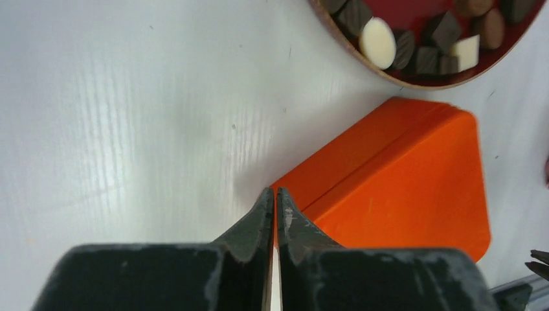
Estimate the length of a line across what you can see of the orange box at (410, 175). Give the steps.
True span ≈ 16.4 cm
Opposite edges: (299, 164), (483, 183)
Apparent span = √((483 − 299)² + (183 − 164)²) = 185 px
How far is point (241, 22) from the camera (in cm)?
19.3
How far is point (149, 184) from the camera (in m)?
0.201
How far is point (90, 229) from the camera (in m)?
0.194
